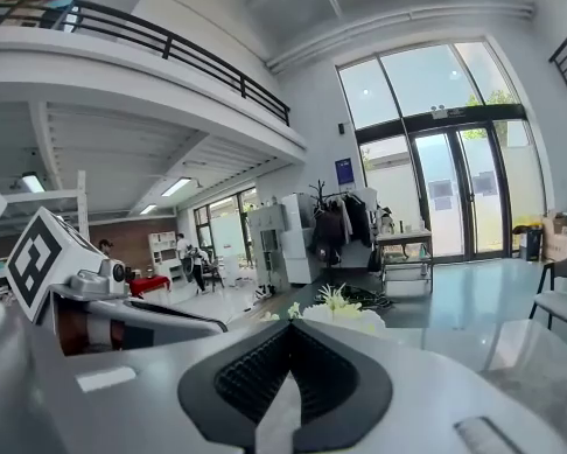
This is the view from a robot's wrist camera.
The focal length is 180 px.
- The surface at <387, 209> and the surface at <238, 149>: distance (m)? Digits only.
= 2.77
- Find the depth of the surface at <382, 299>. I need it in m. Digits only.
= 1.80
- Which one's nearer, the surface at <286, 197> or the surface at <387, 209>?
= surface at <387, 209>
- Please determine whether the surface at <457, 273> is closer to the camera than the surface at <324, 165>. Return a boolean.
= True
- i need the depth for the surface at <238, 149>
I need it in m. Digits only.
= 3.02
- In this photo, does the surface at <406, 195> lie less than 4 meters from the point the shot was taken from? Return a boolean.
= True
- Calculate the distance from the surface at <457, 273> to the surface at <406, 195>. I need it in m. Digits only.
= 1.53
